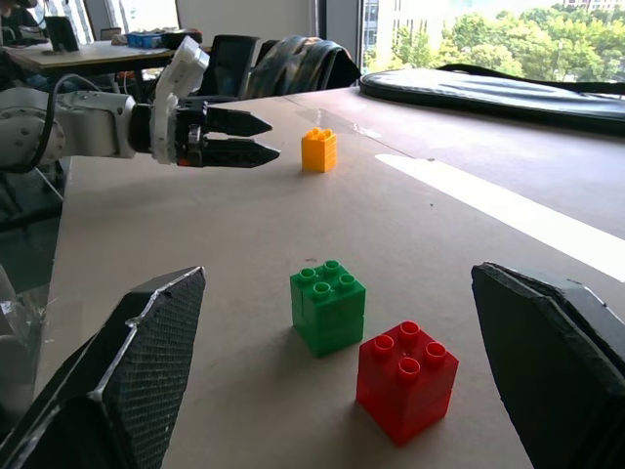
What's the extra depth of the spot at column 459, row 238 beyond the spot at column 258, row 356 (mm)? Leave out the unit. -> 93
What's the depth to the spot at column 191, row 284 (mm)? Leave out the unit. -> 95
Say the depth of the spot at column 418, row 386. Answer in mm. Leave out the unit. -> 157
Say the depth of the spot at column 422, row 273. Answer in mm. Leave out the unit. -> 279
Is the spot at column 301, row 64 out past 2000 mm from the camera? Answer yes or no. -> no
